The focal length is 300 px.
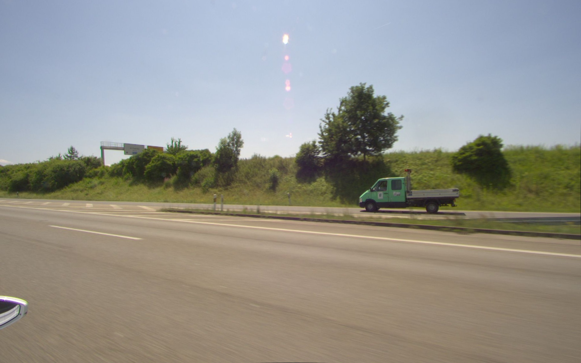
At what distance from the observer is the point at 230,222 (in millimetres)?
12753

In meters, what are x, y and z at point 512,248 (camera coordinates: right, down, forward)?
(5.66, 1.51, 7.60)

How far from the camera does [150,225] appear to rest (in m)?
11.6

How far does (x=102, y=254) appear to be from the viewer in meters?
6.64

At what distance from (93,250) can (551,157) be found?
3071 centimetres

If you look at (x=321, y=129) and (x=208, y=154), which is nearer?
(x=321, y=129)

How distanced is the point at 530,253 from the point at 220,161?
121 ft

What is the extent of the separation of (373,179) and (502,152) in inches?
409

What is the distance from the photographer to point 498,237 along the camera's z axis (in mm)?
9230

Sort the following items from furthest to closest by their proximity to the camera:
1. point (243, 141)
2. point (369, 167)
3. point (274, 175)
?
point (243, 141) → point (274, 175) → point (369, 167)

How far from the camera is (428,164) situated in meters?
27.6

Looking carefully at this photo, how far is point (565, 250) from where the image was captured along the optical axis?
7.37 m

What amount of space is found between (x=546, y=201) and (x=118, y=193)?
1841 inches

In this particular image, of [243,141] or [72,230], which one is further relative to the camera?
[243,141]

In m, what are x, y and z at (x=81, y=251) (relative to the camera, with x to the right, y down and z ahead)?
(-4.93, 1.45, 6.99)

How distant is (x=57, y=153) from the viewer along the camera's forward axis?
6411 centimetres

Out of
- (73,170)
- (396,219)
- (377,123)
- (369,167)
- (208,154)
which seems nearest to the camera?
(396,219)

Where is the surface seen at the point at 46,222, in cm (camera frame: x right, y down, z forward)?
(-1036, 144, 1261)

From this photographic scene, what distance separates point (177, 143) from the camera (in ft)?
157

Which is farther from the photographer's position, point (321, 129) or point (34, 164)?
point (34, 164)

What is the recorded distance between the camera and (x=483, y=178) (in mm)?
23938

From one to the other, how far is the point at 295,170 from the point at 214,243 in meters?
25.7

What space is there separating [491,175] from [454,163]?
292cm
